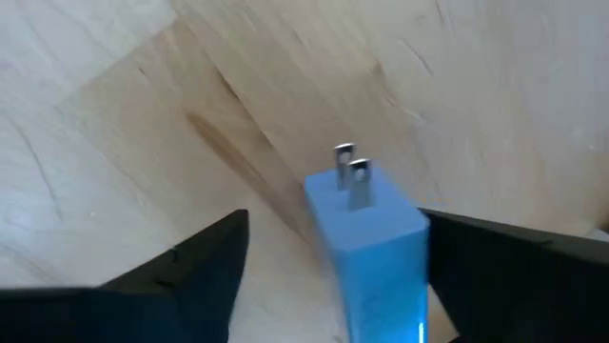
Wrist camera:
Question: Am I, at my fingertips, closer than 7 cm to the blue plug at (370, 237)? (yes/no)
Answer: yes

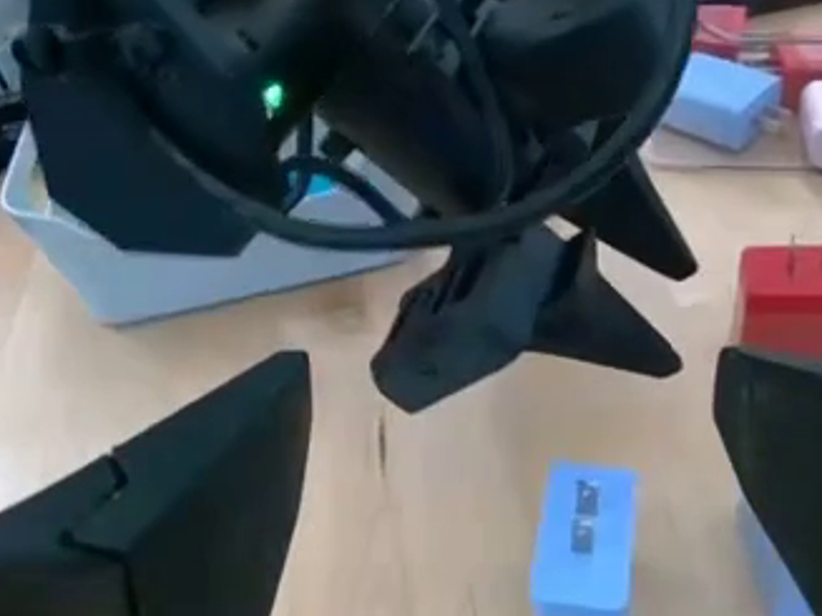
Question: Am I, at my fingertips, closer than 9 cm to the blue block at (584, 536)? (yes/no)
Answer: no

